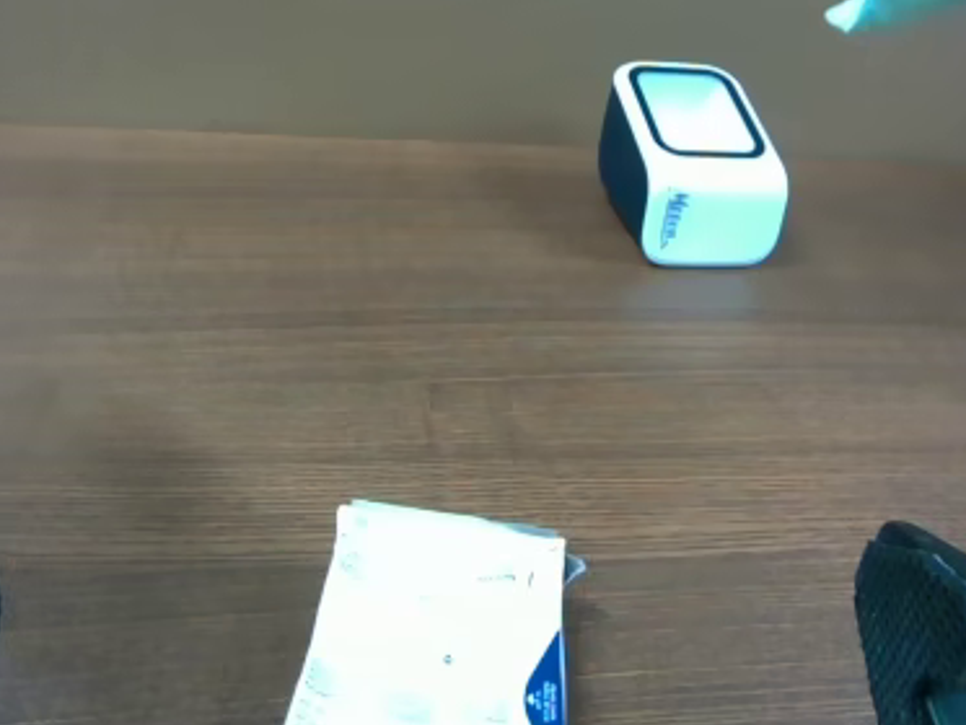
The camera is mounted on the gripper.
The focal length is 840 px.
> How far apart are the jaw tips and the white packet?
Approx. 6.9 in
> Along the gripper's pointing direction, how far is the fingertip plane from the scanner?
Approx. 15.5 in
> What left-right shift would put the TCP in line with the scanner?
Right: 6.0 in
